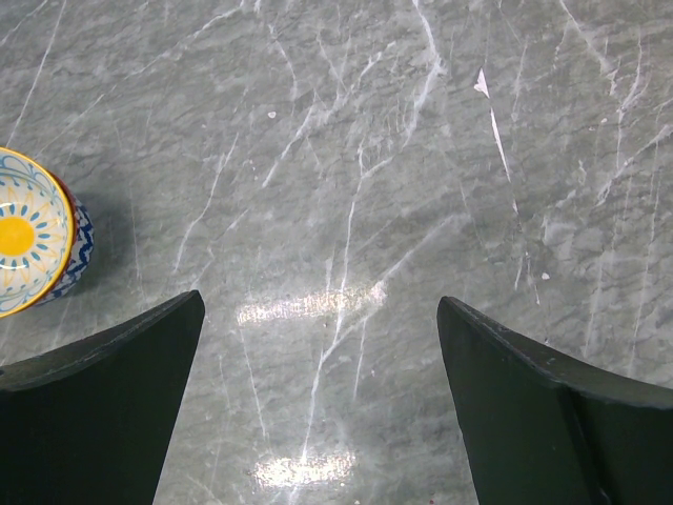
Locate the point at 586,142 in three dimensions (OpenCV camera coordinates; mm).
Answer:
(191, -86, 310)

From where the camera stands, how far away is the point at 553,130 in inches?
12.44

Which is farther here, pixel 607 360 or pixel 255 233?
pixel 255 233

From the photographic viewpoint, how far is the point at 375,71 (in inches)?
13.84

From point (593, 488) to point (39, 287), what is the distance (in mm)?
354

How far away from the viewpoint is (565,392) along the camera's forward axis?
0.219 ft

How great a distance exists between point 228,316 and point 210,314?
0.051ft

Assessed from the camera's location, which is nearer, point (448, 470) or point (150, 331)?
point (150, 331)

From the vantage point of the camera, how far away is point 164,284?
13.57 inches

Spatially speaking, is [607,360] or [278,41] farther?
[278,41]

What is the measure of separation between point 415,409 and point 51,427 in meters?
0.26

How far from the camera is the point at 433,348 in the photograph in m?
0.30

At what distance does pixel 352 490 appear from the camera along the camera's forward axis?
0.29 metres

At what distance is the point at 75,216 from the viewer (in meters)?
0.30

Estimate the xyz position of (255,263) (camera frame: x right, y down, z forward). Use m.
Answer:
(-0.065, 0.007, 0.335)

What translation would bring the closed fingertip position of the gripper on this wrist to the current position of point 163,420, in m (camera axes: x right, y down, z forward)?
(-0.044, 0.030, -0.031)

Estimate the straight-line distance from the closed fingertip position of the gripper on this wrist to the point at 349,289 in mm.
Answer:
170

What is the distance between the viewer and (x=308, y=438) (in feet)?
0.99

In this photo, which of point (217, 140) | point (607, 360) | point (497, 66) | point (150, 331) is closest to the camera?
point (150, 331)

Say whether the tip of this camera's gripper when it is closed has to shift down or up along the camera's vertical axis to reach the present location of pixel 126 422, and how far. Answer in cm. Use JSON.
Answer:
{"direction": "down", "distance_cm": 2.2}

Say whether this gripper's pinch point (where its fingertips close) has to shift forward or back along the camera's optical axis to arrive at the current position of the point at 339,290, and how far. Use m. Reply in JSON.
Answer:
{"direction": "forward", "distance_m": 0.170}

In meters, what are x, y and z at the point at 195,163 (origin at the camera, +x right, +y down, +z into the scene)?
(-0.124, -0.081, 0.363)

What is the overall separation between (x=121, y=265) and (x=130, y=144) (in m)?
0.11

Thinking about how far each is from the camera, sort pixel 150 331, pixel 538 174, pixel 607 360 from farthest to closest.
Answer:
pixel 538 174 → pixel 607 360 → pixel 150 331

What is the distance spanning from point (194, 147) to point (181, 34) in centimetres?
12.3

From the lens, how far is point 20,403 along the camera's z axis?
0.07 m

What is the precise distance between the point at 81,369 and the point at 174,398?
0.05 meters
